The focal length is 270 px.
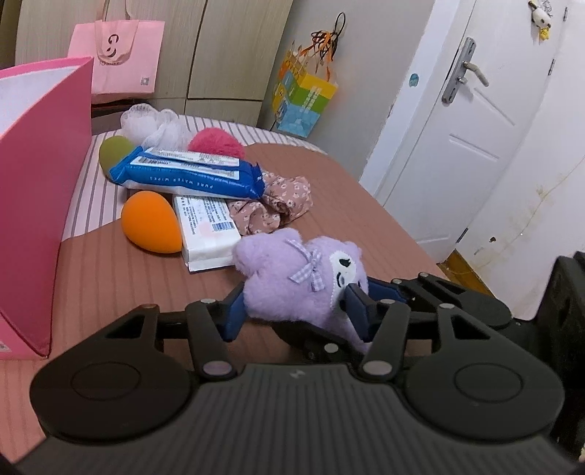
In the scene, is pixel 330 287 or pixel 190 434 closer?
pixel 190 434

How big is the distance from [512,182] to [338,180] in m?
1.268

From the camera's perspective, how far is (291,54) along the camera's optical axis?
0.770 m

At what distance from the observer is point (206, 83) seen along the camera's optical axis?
91.4 centimetres

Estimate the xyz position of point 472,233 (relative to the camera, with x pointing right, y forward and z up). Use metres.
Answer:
(0.999, 1.305, -0.042)

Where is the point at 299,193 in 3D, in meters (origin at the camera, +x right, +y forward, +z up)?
(0.004, 0.222, 0.027)

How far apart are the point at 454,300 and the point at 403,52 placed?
24.60 inches

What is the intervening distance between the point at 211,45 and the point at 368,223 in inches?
36.29

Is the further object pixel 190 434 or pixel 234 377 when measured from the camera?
pixel 234 377

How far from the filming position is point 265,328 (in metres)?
0.166

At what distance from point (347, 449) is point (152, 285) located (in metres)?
0.164

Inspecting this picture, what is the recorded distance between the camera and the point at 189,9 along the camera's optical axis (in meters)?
0.664

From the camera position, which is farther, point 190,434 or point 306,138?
point 306,138

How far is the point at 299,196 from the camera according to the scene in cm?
22.2

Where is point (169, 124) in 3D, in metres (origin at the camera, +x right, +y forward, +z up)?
(-0.137, 0.260, 0.110)

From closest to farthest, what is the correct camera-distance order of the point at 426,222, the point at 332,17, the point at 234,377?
the point at 234,377, the point at 332,17, the point at 426,222

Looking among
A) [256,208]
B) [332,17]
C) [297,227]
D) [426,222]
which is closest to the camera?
[256,208]

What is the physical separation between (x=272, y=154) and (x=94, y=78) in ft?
2.220

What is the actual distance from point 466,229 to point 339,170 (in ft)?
4.190

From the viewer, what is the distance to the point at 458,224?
47.45 inches

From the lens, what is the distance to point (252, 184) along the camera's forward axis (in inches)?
8.47

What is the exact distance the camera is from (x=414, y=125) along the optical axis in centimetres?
65.9

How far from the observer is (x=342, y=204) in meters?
0.320
